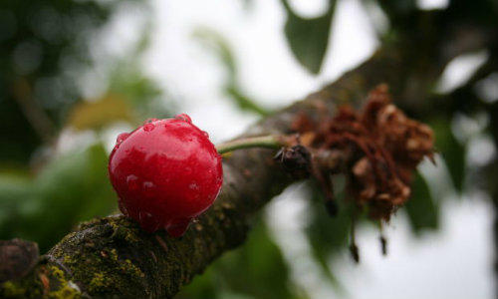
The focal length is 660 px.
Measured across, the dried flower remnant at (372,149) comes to 3 cm.
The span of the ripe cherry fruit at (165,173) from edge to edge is 2 cm.
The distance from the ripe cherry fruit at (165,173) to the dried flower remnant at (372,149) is 5 cm.
